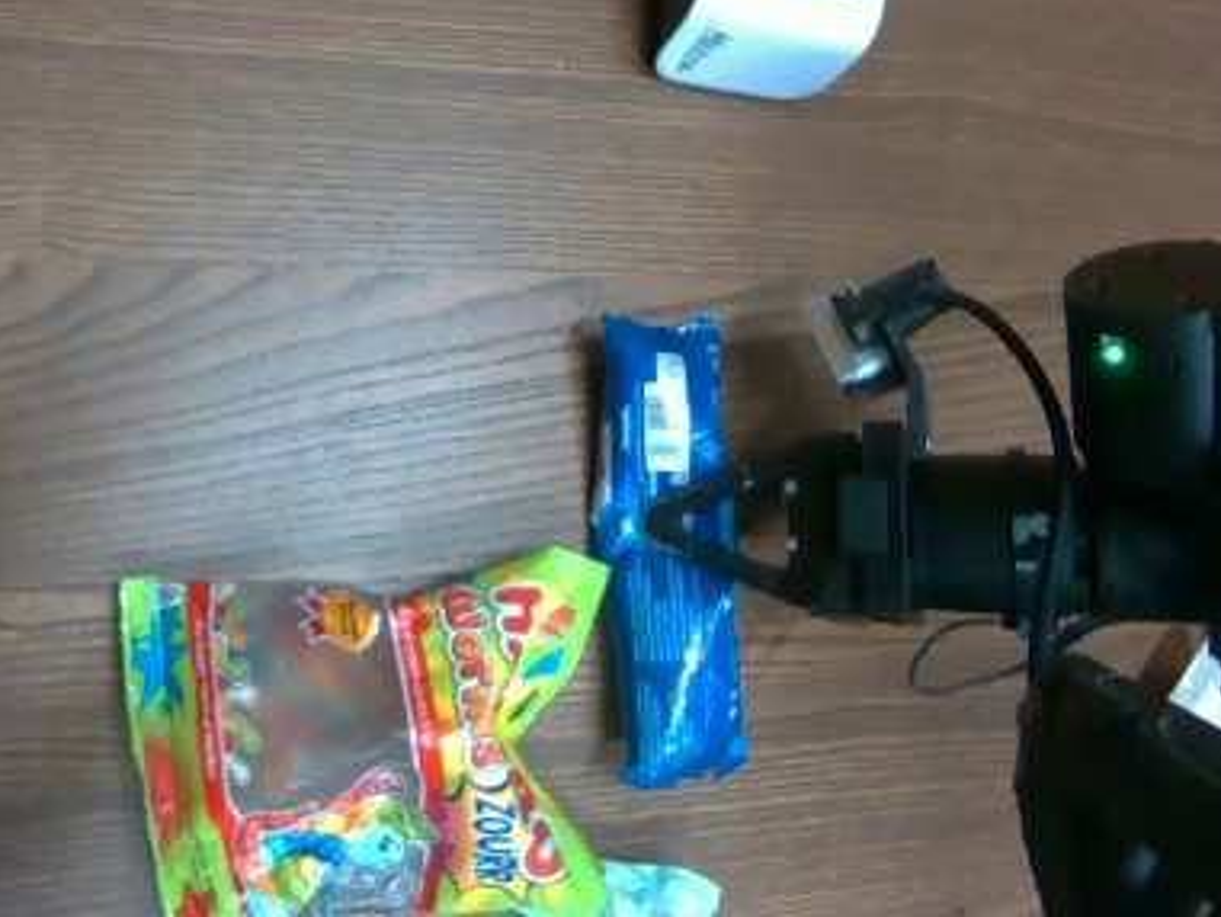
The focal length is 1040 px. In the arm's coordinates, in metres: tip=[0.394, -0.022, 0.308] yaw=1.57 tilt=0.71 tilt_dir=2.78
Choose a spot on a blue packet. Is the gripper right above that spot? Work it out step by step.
Blue packet: at (661, 408)
Going straight down, the gripper lands at: (210, 594)
Offset right in the picture ≈ 0.174 m
Offset up in the picture ≈ 0.075 m
Picture right, in the arm's axes = (cos(yaw), sin(yaw)) = (cos(1.57), sin(1.57)) = (0.001, 1.000)
Picture up, in the arm's axes = (-sin(yaw), cos(yaw)) = (-1.000, 0.001)
Move = offset right × picture right + offset up × picture up = 0.174 × (0.001, 1.000) + 0.075 × (-1.000, 0.001) = (-0.075, 0.174) m
New position = tip + move = (0.394, -0.022) + (-0.075, 0.174) = (0.319, 0.152) m
Distance to move = √((-0.075)² + 0.174²) = 0.189 m
Lined up (within 0.02 m)? 0.189 ≥ 0.02, so no
